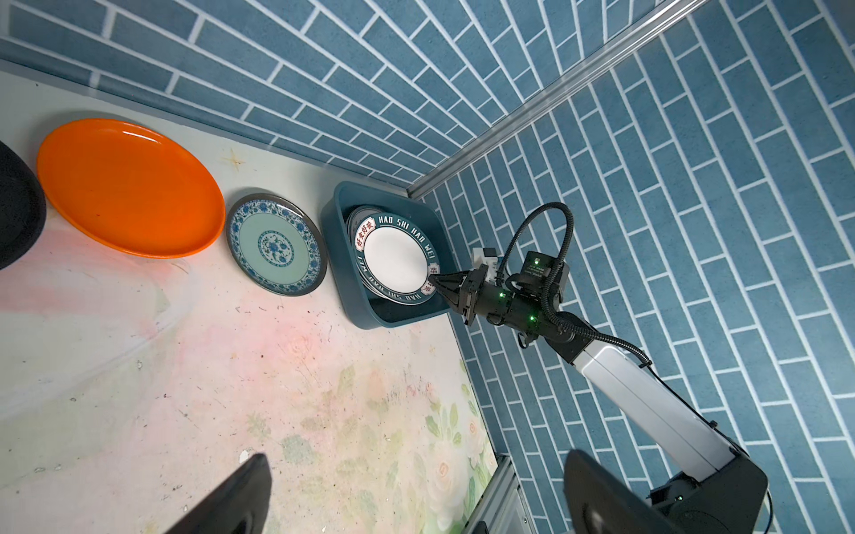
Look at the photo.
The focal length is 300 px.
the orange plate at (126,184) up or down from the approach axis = up
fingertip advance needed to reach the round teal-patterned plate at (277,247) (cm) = 36
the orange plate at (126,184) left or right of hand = left
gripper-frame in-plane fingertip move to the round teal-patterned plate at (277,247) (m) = 0.20 left, 0.06 down
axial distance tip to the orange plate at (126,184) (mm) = 281
